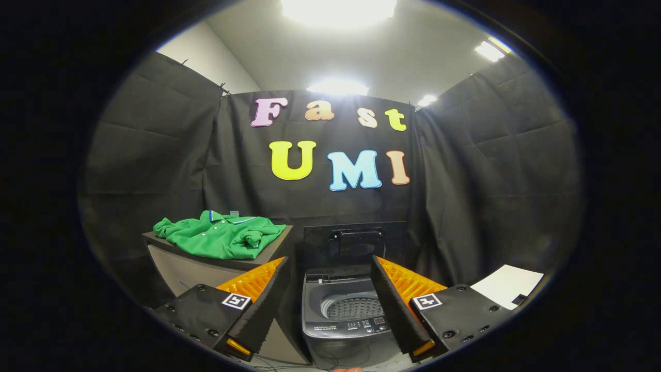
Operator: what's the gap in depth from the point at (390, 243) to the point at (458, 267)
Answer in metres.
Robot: 0.231 m
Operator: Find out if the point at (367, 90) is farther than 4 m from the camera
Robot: nope
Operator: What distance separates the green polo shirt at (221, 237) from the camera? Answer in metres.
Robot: 0.283 m
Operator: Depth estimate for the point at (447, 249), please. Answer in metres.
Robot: 0.909 m
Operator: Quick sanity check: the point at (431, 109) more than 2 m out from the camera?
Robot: nope
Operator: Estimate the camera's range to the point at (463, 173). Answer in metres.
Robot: 0.911 m
